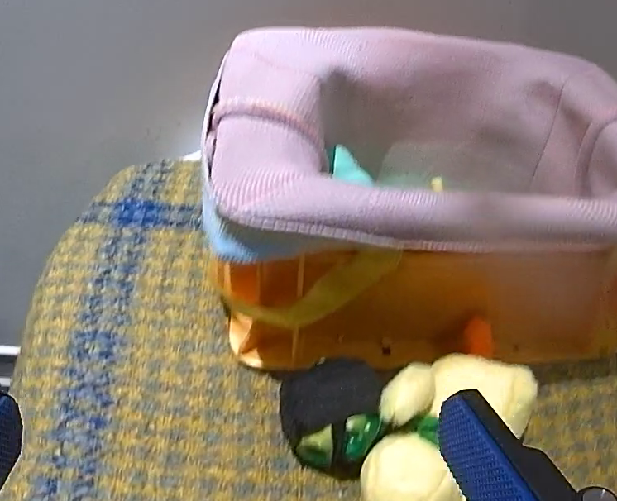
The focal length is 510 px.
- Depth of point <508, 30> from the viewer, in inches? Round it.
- 18 in.
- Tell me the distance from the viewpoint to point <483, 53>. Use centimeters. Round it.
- 36 cm.
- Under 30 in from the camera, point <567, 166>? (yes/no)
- Yes.
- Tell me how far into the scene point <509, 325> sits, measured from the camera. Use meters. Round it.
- 0.32 m.
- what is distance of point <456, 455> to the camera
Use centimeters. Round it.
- 11 cm.
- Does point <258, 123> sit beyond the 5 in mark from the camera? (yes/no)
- Yes.
